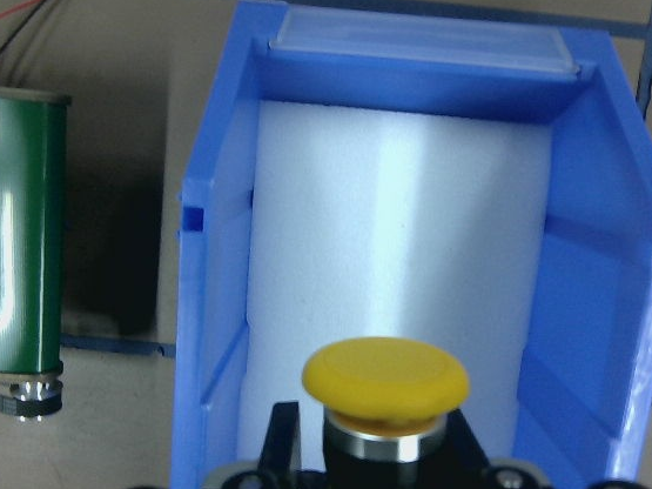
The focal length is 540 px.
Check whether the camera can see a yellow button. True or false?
True
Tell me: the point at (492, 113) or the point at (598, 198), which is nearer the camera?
The point at (598, 198) is closer to the camera.
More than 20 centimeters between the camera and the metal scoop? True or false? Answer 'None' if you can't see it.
None
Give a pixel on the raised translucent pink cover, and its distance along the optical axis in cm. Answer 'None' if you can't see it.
None
